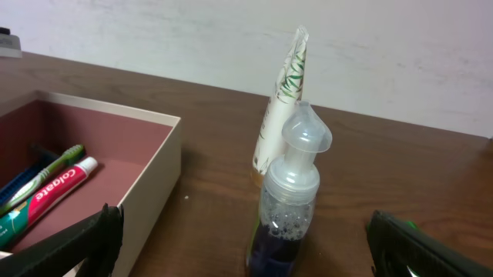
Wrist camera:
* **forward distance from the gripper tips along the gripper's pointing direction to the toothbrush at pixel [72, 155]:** 0.199 meters
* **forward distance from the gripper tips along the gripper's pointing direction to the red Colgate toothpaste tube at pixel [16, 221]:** 0.107 meters
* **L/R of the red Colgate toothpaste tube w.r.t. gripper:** left
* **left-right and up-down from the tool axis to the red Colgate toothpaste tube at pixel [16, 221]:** 0.217 meters to the left, 0.100 meters down
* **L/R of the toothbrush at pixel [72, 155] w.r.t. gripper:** left
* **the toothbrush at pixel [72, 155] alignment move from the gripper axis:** 0.215 meters to the left, 0.077 meters down
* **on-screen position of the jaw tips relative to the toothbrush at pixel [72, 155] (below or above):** below
